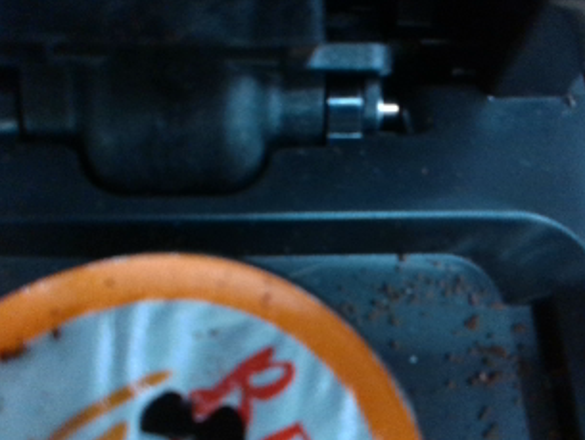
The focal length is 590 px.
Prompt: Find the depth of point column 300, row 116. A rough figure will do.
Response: 3 inches

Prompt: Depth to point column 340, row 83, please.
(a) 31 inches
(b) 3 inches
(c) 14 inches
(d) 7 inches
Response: (b) 3 inches

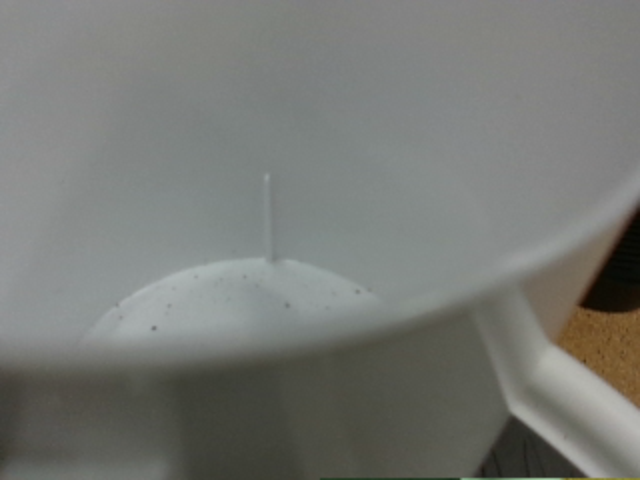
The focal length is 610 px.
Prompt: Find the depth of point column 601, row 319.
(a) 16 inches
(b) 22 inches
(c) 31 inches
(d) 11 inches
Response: (a) 16 inches

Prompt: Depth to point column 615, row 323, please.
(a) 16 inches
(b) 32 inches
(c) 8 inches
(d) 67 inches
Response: (a) 16 inches

